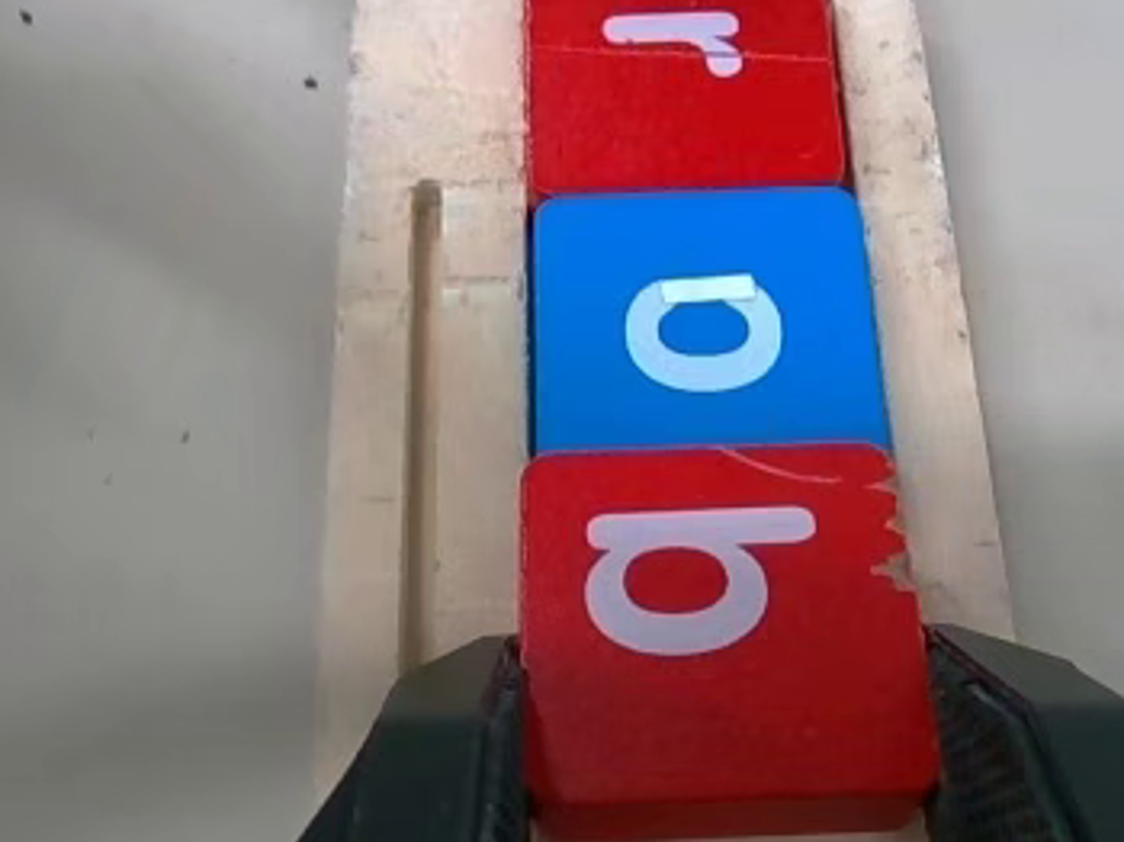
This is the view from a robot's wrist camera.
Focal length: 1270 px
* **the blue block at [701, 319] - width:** 1.2 inches
